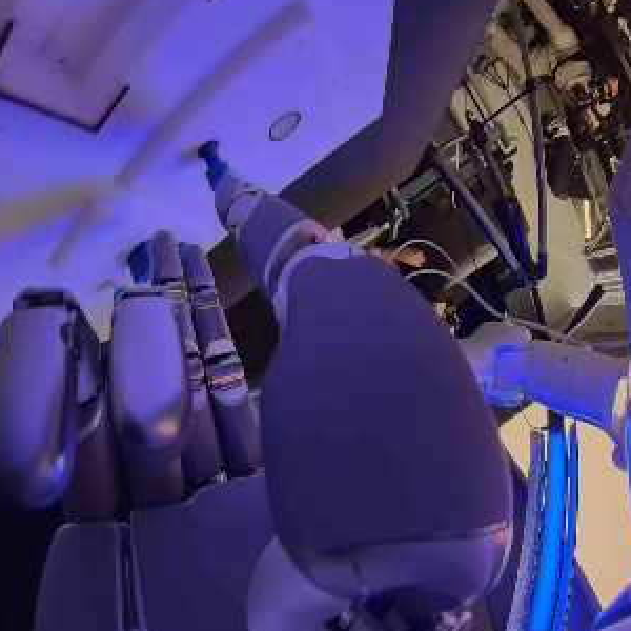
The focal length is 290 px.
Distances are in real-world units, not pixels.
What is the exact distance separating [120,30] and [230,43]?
0.049 metres

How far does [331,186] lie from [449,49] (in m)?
0.198

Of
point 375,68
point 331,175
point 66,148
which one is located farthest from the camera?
point 331,175

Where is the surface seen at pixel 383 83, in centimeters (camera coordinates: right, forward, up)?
(5.9, 19.5, 14.7)

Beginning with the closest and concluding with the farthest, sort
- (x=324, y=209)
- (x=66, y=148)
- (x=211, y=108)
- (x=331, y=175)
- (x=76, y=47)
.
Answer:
(x=76, y=47)
(x=66, y=148)
(x=211, y=108)
(x=331, y=175)
(x=324, y=209)

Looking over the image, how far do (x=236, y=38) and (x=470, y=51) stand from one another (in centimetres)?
25.1

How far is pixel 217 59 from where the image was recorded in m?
0.093

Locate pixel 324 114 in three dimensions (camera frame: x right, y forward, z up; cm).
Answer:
(1.0, 18.6, 11.6)

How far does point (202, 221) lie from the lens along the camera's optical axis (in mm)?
208

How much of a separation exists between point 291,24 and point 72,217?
13.2cm

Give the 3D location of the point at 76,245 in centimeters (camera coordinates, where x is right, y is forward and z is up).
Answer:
(-13.8, 12.4, 3.3)

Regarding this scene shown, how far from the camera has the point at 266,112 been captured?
14.0 cm

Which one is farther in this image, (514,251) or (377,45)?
(514,251)

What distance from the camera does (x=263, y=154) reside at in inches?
7.06

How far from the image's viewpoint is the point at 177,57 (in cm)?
8.0

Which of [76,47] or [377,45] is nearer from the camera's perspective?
[76,47]

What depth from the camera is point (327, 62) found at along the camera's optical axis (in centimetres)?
13.6

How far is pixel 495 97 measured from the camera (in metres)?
2.087

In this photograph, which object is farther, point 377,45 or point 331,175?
point 331,175

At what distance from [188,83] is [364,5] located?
96 mm

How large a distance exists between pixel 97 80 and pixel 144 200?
0.092m

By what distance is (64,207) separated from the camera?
3.81 inches

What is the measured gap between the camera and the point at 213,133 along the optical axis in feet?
0.418
